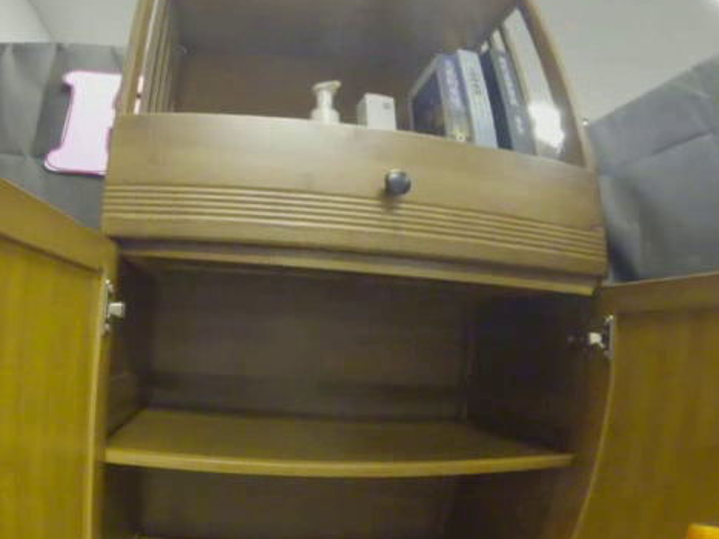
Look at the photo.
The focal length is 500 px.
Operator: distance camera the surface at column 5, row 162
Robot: 0.958 m
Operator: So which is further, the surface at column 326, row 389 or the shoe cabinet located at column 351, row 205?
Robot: the surface at column 326, row 389
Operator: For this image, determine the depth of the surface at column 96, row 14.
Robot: 2.300 m
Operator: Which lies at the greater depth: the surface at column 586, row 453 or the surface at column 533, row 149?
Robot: the surface at column 533, row 149
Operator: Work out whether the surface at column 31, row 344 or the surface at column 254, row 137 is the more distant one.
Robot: the surface at column 254, row 137
